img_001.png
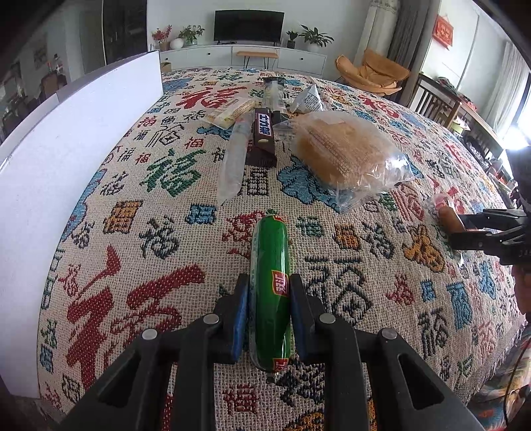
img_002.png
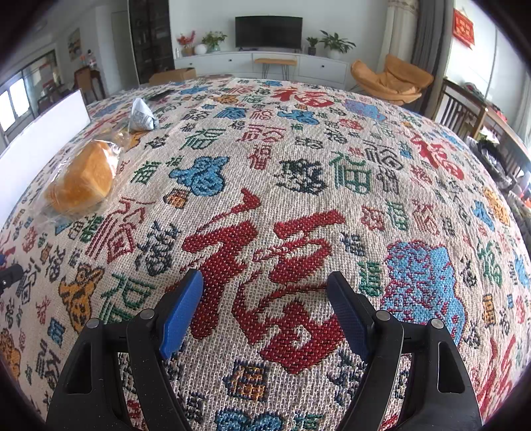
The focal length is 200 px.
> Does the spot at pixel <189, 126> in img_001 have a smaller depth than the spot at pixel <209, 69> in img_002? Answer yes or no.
yes
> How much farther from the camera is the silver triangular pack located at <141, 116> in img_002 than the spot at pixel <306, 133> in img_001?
0.060 m
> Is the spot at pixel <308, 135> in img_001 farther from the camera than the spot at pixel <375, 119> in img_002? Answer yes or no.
no
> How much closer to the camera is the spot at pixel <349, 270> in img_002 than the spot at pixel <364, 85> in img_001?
1.228 m
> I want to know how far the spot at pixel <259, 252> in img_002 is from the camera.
0.133 m
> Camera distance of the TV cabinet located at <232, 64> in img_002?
2.113 m
